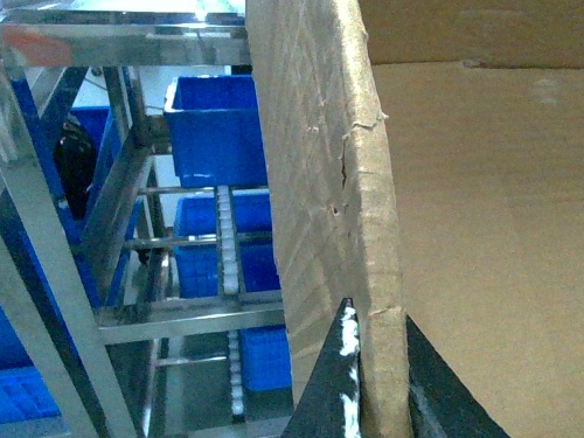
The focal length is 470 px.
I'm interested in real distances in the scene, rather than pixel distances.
d(pixel (380, 389), pixel (435, 417)) - 1.0 centimetres.
pixel (133, 418) to pixel (458, 292) straight line - 72.4 centimetres.
pixel (315, 271) camera distance - 12.4 centimetres.
estimated depth of pixel (133, 418) - 82.1 centimetres.
range to pixel (458, 292) - 26.9 centimetres.
estimated depth of pixel (380, 389) - 7.3 centimetres.
straight-line distance pixel (315, 271) to pixel (320, 421) - 6.1 centimetres.
